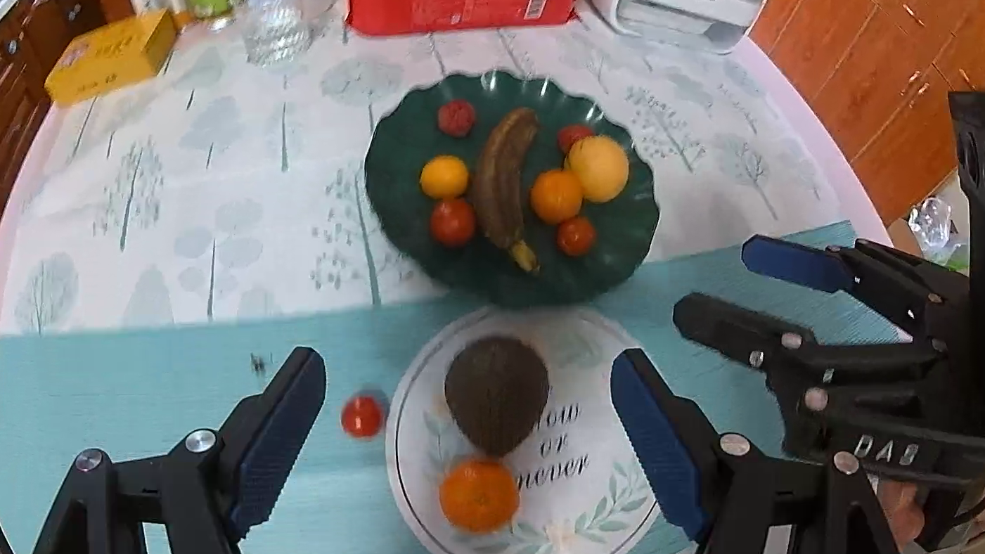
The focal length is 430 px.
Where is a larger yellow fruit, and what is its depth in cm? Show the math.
Location: (600, 169)
Edge pixels: (584, 138), (617, 195)
Span in pixels = sqrt((617 - 584)^2 + (195 - 138)^2) = 66 px
True span ≈ 5.2 cm
Distance = focal length * true span / span in pixels = 430 * 5.2 / 66 = 33.9 cm
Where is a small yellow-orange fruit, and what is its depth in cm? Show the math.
Location: (444, 176)
Edge pixels: (420, 177), (469, 177)
Span in pixels = 469 - 420 = 49 px
True span ≈ 3.7 cm
Distance = focal length * true span / span in pixels = 430 * 3.7 / 49 = 32.5 cm
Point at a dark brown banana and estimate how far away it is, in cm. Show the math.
Location: (500, 183)
Edge pixels: (473, 173), (522, 180)
Span in pixels = sqrt((522 - 473)^2 + (180 - 173)^2) = 49 px
True span ≈ 3.7 cm
Distance = focal length * true span / span in pixels = 430 * 3.7 / 49 = 32.5 cm
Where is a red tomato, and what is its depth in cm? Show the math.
Location: (451, 221)
Edge pixels: (450, 199), (454, 246)
Span in pixels = sqrt((454 - 450)^2 + (246 - 199)^2) = 47 px
True span ≈ 3.4 cm
Distance = focal length * true span / span in pixels = 430 * 3.4 / 47 = 31.1 cm
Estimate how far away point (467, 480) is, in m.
0.215
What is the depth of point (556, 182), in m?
0.319
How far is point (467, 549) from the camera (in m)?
0.219
